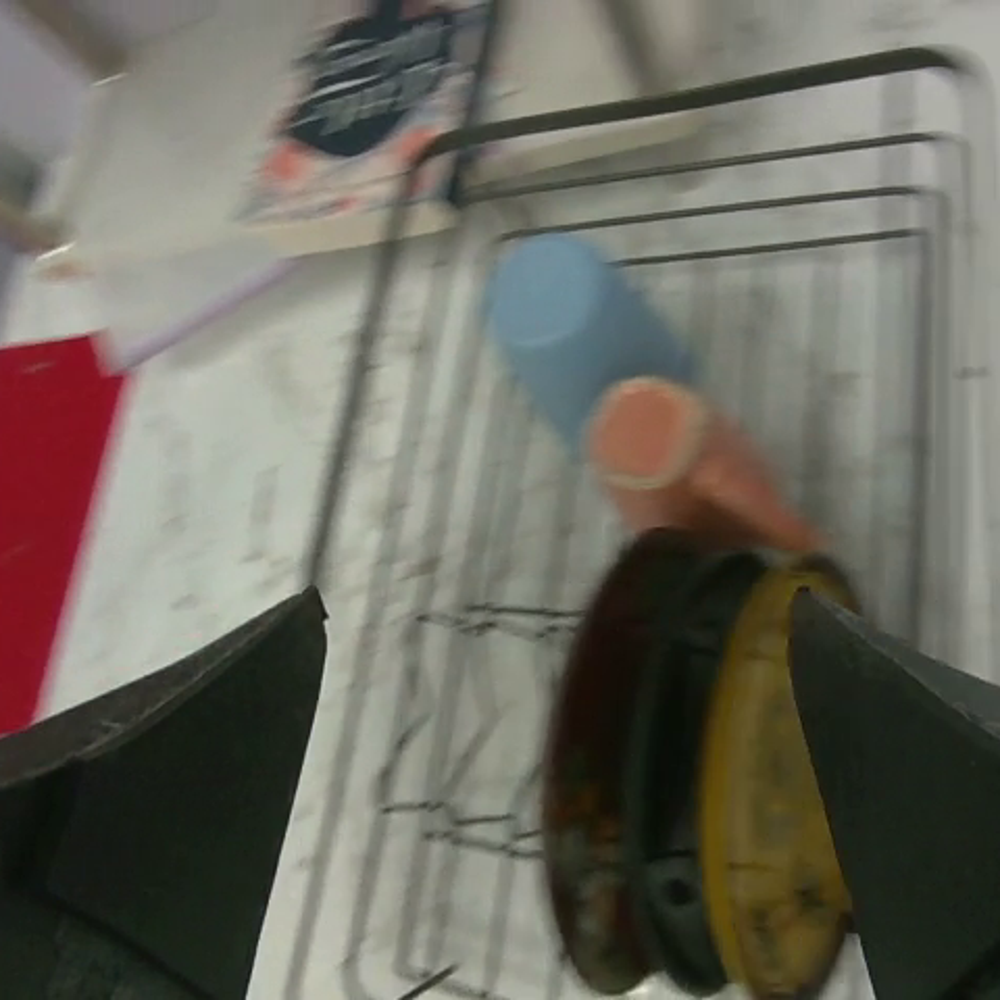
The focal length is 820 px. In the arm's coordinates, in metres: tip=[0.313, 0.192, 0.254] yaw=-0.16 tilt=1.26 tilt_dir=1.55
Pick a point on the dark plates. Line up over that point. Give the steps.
Dark plates: pixel (673, 813)
Spot straight below the gripper: (703, 691)
Offset right in the image ≈ -0.011 m
Offset up in the image ≈ -0.034 m
Image right, in the arm's axes = (cos(yaw), sin(yaw)) = (cos(-0.16), sin(-0.16)) = (0.987, -0.159)
Image up, in the arm's axes = (-sin(yaw), cos(yaw)) = (0.159, 0.987)
Move = offset right × image right + offset up × image up = -0.011 × (0.987, -0.159) + (-0.034) × (0.159, 0.987) = (-0.016, -0.032) m
New position = tip + move = (0.313, 0.192) + (-0.016, -0.032) = (0.297, 0.160) m
Distance to move = √((-0.016)² + (-0.032)²) = 0.036 m
Lined up already (within 0.02 m)? 0.036 ≥ 0.02, so no
